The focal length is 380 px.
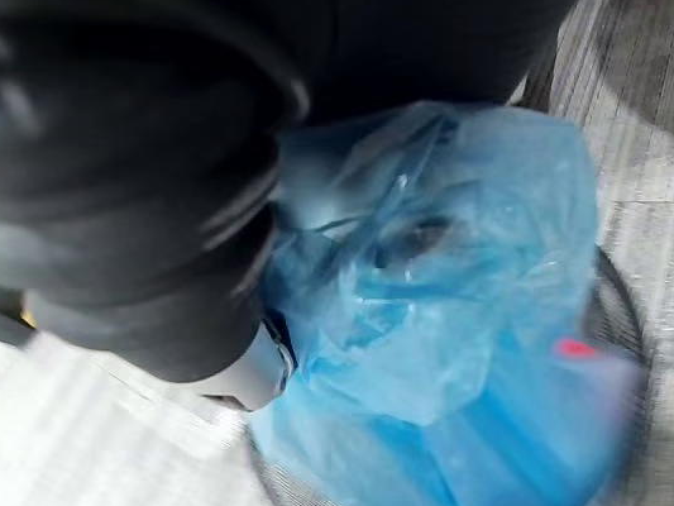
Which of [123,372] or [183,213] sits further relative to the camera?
[123,372]

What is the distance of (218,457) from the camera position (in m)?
0.50

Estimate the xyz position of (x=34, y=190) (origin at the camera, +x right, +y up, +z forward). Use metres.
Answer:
(-0.067, 0.014, 0.083)

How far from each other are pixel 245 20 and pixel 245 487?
50.9 centimetres

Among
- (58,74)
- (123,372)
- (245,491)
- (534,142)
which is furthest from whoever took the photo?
(123,372)

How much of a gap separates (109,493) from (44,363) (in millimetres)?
490

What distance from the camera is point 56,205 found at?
87mm

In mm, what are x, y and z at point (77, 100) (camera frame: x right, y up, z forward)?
(-51, 30, 75)

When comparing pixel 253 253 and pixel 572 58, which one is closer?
pixel 253 253

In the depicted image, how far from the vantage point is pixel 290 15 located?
0.307 ft

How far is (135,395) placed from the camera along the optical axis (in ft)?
2.16

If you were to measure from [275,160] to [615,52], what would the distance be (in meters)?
0.65

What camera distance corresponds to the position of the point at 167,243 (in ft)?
0.34

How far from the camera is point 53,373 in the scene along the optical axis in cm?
83.9

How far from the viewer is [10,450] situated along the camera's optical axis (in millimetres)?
769

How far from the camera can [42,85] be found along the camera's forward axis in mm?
71

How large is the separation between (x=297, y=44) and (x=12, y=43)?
0.06 metres
